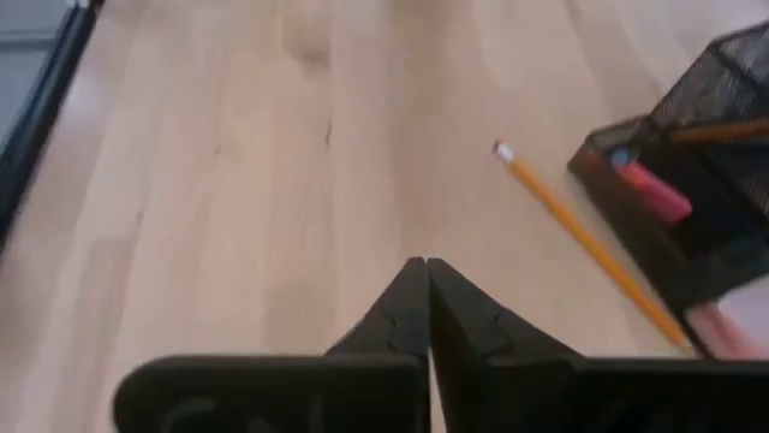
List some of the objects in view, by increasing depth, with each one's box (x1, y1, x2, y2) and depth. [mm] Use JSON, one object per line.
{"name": "orange pencil", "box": [670, 118, 769, 143], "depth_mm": 237}
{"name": "black mesh desk organizer", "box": [568, 23, 769, 355], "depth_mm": 248}
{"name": "pink highlighter", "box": [615, 161, 692, 226], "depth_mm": 275}

